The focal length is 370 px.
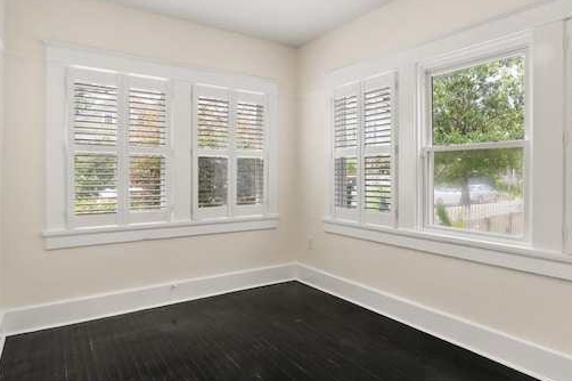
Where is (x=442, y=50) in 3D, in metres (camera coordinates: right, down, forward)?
(1.25, -1.11, 2.86)

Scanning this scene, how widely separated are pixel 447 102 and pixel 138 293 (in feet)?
10.8

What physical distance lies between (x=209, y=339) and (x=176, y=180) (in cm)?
157

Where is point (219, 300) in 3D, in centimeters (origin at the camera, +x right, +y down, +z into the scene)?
(-67, 112, 391)

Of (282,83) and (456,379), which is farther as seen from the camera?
(282,83)

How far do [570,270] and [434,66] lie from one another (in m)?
1.79

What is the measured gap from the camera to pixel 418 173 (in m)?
3.15

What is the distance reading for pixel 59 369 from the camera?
262cm

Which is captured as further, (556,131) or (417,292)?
(417,292)

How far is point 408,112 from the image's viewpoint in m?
3.16

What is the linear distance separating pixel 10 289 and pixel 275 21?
333 cm

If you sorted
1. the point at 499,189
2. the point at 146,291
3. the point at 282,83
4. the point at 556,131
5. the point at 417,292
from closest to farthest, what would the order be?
the point at 556,131, the point at 499,189, the point at 417,292, the point at 146,291, the point at 282,83

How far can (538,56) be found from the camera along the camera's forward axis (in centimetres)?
228

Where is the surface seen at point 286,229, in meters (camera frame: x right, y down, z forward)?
(0.01, 0.48, 4.61)

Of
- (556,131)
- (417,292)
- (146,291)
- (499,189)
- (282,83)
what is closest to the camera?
(556,131)

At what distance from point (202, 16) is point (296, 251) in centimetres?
285

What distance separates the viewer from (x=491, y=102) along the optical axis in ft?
8.80

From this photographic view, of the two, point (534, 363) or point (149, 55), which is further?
point (149, 55)

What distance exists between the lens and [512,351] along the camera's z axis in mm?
2487

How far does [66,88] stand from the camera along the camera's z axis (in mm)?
3279

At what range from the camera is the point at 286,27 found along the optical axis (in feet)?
12.9

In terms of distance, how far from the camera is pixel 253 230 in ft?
14.3

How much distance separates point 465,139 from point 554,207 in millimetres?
827
